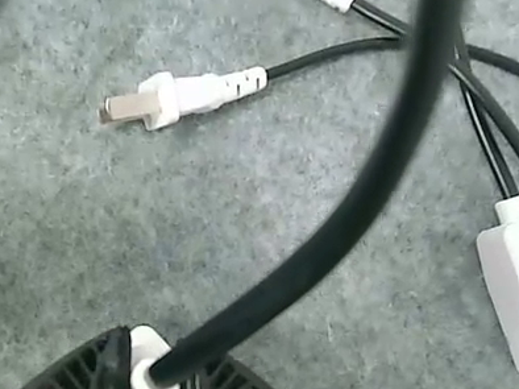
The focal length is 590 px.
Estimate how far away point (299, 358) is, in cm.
18.4
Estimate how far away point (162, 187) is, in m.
0.185
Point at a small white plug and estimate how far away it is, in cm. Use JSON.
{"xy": [163, 99], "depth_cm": 16.9}
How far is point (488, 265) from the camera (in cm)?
19.4
